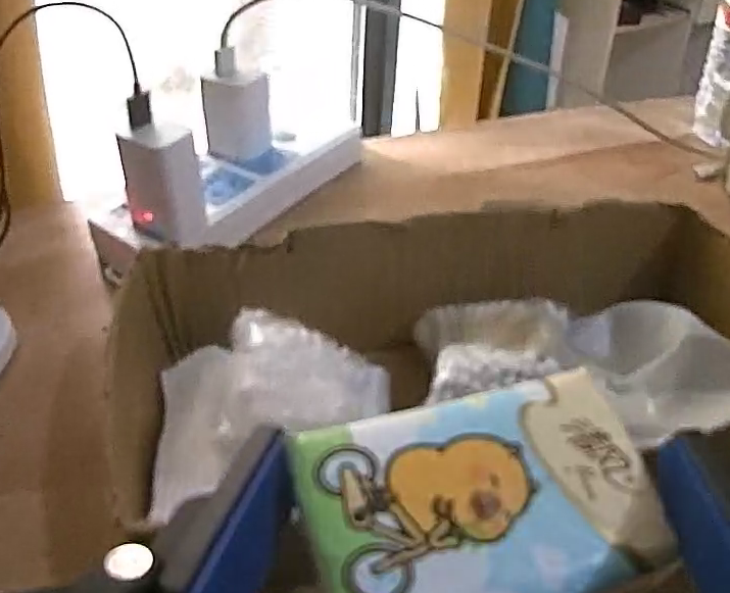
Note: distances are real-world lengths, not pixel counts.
Calculate the distance from point (41, 425) to point (436, 333). No need to be exact.
Answer: 19 cm
How far does point (341, 399) sit from point (550, 243)? No need to be exact.
Answer: 14 cm
From the viewpoint of this shot, is point (264, 197) under 30 cm away? Return a boolean.
Answer: False
Can you tell if point (341, 399) is closer to the camera than point (675, 539)? Return a boolean.
Answer: False
Please compare point (550, 243) and point (575, 197) and say which is nearer to the camera.
Answer: Point (550, 243)
